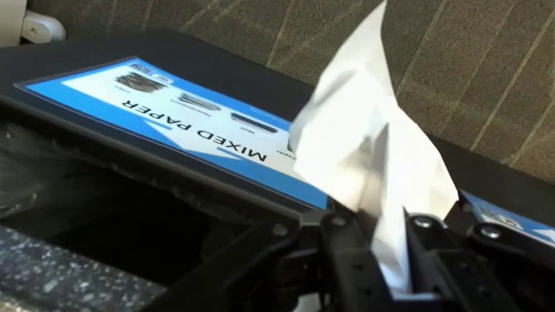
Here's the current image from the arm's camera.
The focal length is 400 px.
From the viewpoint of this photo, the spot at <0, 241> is 173 millimetres away.
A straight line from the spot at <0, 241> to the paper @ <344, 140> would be 150 millimetres long.
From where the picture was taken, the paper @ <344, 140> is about 152 millimetres away.
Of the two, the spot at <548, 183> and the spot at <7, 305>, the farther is the spot at <548, 183>.
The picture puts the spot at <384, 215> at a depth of 132 millimetres.
